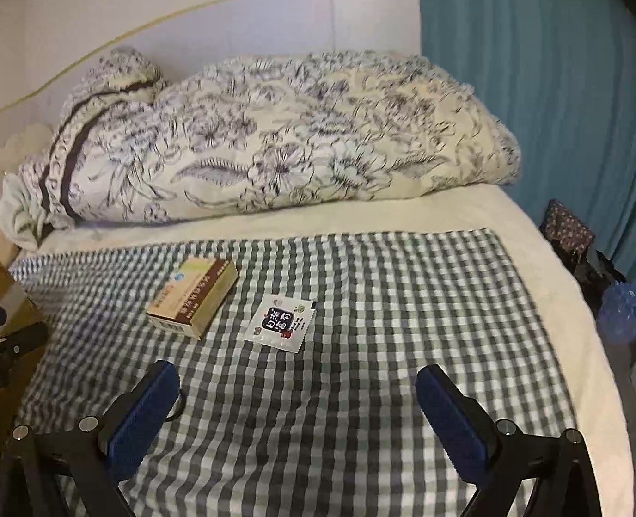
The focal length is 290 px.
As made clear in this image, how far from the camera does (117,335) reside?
291mm

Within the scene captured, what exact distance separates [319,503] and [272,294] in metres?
0.232

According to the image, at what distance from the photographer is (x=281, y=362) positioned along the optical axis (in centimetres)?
26.2

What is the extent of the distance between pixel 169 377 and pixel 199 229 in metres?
0.410

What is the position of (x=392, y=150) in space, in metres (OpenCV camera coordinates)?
(0.129, -0.184, 0.453)

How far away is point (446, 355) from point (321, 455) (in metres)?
0.151

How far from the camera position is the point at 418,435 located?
194mm

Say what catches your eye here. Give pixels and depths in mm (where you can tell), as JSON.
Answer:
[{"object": "ring", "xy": [174, 409]}, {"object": "packet", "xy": [281, 323], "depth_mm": 295}]

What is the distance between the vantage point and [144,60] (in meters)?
0.679

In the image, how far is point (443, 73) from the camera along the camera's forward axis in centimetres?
62.4

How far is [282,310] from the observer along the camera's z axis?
12.12 inches

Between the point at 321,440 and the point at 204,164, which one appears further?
the point at 204,164

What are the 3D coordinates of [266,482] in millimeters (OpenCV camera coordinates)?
(-36, 166, 162)

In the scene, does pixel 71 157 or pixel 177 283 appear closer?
pixel 177 283

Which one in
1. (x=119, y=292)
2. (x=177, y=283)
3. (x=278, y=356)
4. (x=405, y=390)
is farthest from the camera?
(x=119, y=292)

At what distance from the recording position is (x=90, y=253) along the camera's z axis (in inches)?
16.69

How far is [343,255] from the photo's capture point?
0.361 meters

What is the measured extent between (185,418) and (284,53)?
3.844 ft
